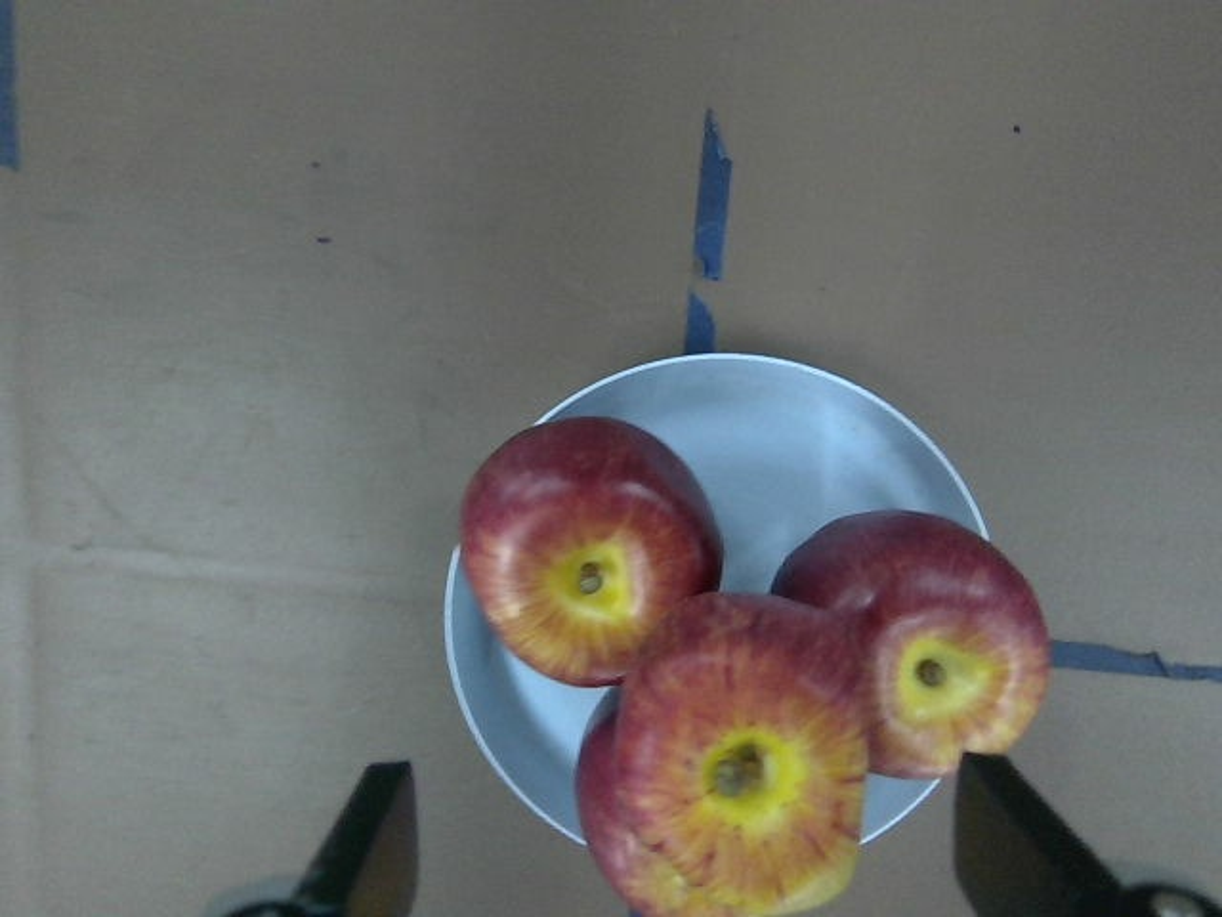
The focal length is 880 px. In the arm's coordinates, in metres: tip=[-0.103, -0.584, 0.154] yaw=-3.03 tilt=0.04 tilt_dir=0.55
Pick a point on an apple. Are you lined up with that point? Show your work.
Apple: at (739, 763)
Going straight down, the gripper lands at: (677, 711)
Error right in the image ≈ 0.014 m
Error up in the image ≈ -0.013 m
Image right, in the arm's axes = (cos(yaw), sin(yaw)) = (cos(-3.03), sin(-3.03)) = (-0.994, -0.111)
Image up, in the arm's axes = (-sin(yaw), cos(yaw)) = (0.111, -0.994)
Move = error right × image right + error up × image up = 0.014 × (-0.994, -0.111) + (-0.013) × (0.111, -0.994) = (-0.015, 0.011) m
Target = tip + move = (-0.103, -0.584) + (-0.015, 0.011) = (-0.118, -0.573) m
Length of the move = √((-0.015)² + 0.011²) = 0.019 m
Lined up (within 0.02 m)? 0.019 < 0.02, so yes
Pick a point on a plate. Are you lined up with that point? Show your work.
Plate: at (802, 449)
Going straight down, the gripper lands at: (677, 711)
Error right in the image ≈ 0.045 m
Error up in the image ≈ 0.046 m
Image right, in the arm's axes = (cos(yaw), sin(yaw)) = (cos(-3.03), sin(-3.03)) = (-0.994, -0.111)
Image up, in the arm's axes = (-sin(yaw), cos(yaw)) = (0.111, -0.994)
Move = error right × image right + error up × image up = 0.045 × (-0.994, -0.111) + 0.046 × (0.111, -0.994) = (-0.040, -0.051) m
Target = tip + move = (-0.103, -0.584) + (-0.040, -0.051) = (-0.143, -0.635) m
Length of the move = √((-0.040)² + (-0.051)²) = 0.065 m
Lined up (within 0.02 m)? 0.065 ≥ 0.02, so no
